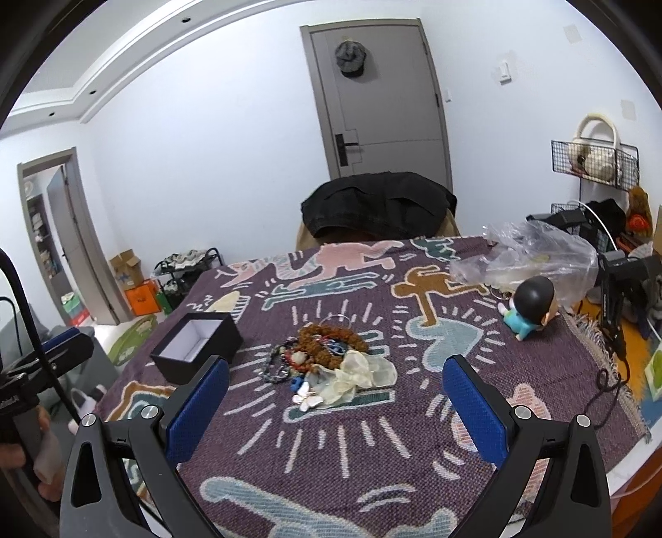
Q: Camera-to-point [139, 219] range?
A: Roughly 1.80 m
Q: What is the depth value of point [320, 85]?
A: Roughly 1.33 m
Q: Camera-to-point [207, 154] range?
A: Roughly 1.57 m
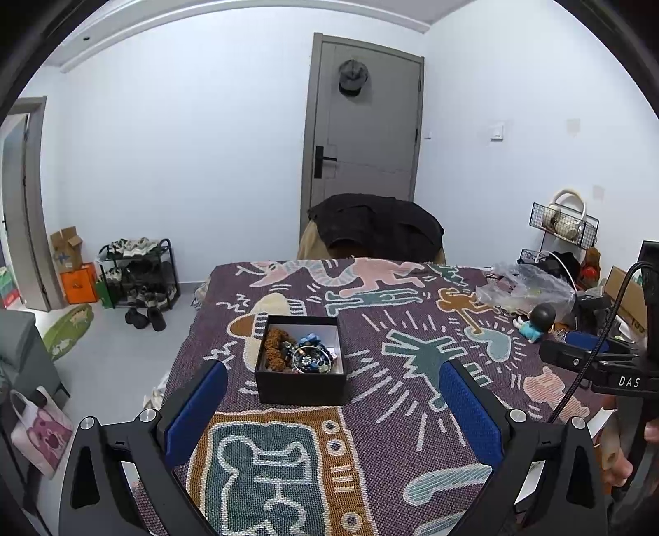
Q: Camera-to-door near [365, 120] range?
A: Roughly 1.52 m
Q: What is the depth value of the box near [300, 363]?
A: Roughly 0.32 m
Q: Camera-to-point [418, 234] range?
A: Roughly 0.82 m
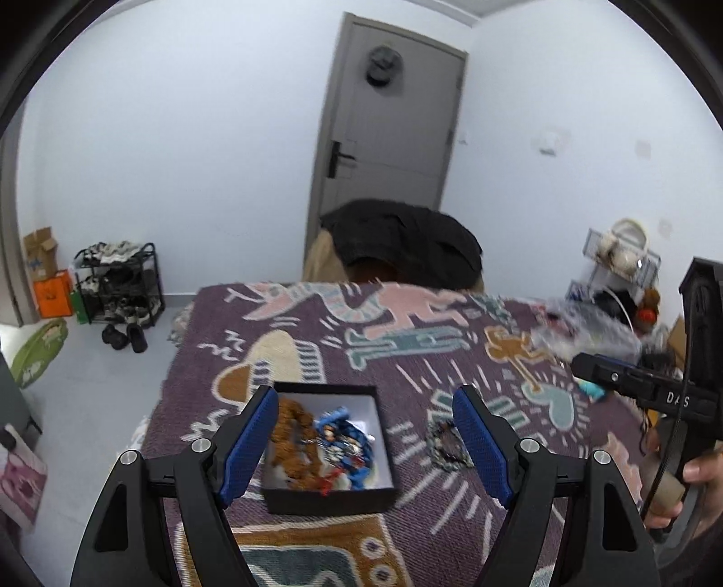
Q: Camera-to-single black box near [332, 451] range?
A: Roughly 0.23 m
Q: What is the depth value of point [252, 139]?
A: Roughly 1.26 m
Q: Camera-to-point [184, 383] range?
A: Roughly 0.28 m
